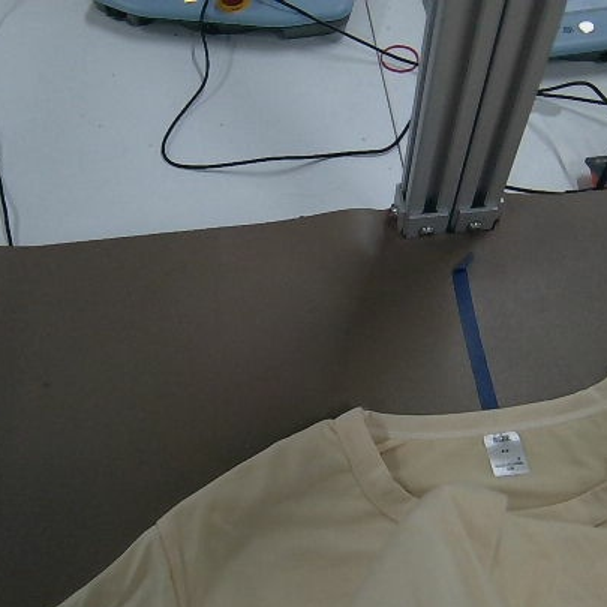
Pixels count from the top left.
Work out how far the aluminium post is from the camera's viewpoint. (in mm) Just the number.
384
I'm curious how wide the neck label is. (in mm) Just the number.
21
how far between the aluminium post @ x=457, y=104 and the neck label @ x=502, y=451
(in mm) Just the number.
199
